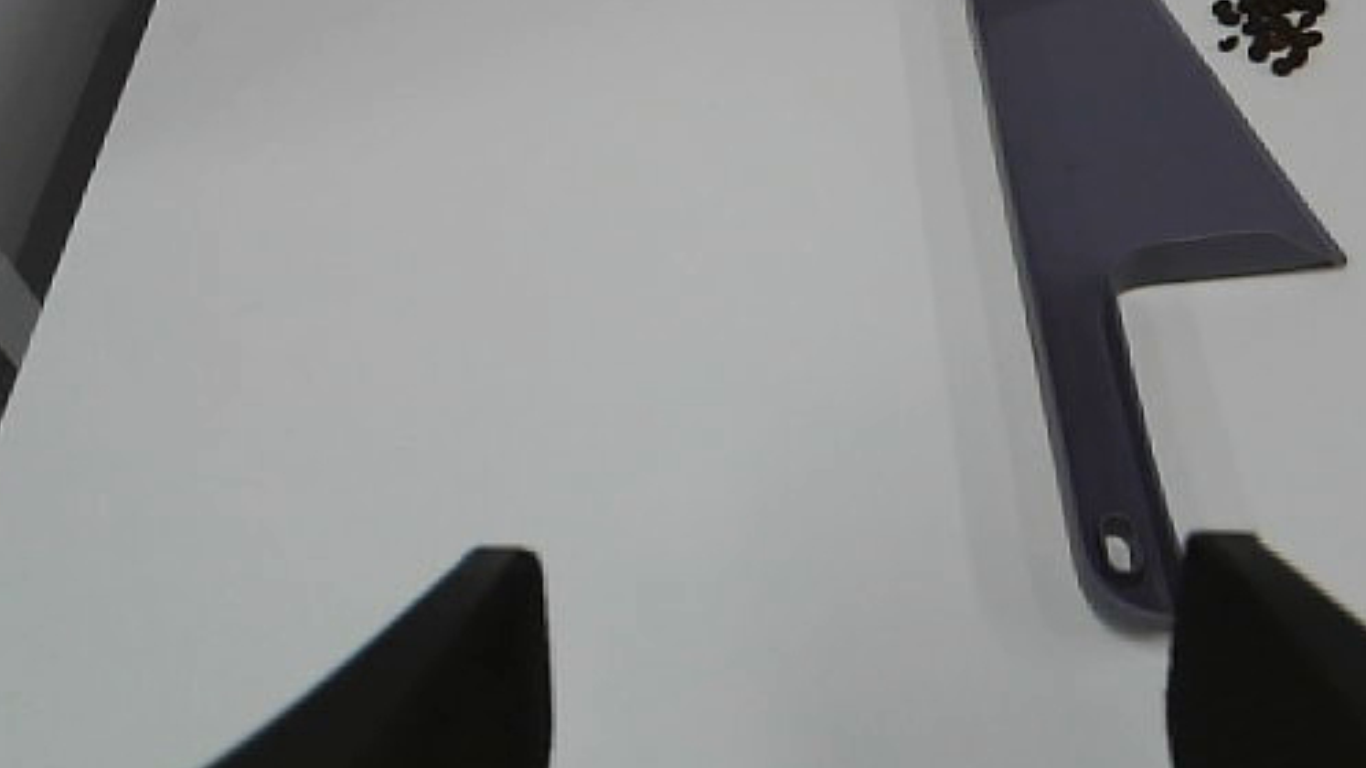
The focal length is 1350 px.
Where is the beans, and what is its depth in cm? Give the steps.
Position in the image: (1274, 17)
Edge pixels: (1221, 26), (1315, 26)
Size in the image = 1315 - 1221 = 94 px
Physical size ≈ 3.8 cm
Depth = focal length · physical size / size in the image = 1350 · 3.8 / 94 = 54.6 cm
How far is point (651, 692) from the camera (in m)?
0.39
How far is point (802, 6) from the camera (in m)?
0.60
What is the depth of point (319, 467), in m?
0.45
